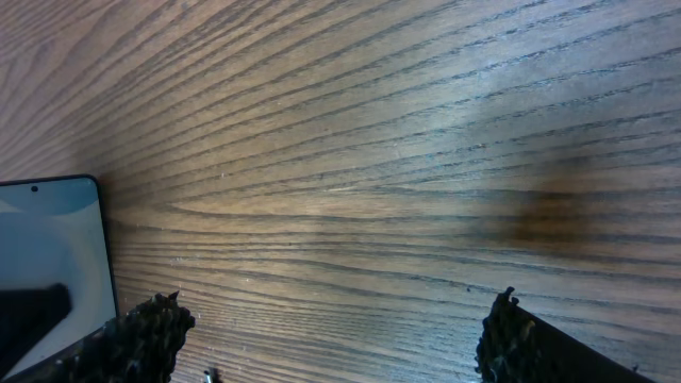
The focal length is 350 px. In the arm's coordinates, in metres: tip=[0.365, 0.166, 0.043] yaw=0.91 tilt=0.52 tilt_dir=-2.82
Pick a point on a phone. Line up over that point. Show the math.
Phone: at (53, 229)
Spot straight below the gripper: (393, 257)
Error right in the picture ≈ -0.197 m
Error up in the picture ≈ -0.004 m
Picture right, in the arm's axes = (cos(yaw), sin(yaw)) = (cos(0.91), sin(0.91)) = (0.614, 0.790)
Picture up, in the arm's axes = (-sin(yaw), cos(yaw)) = (-0.790, 0.614)
Move = error right × picture right + error up × picture up = -0.197 × (0.614, 0.790) + (-0.004) × (-0.790, 0.614) = (-0.118, -0.158) m
New position = tip + move = (0.365, 0.166) + (-0.118, -0.158) = (0.247, 0.008) m
Distance to move = √((-0.118)² + (-0.158)²) = 0.197 m
Lined up before moving (within 0.02 m)? 0.197 ≥ 0.02, so no
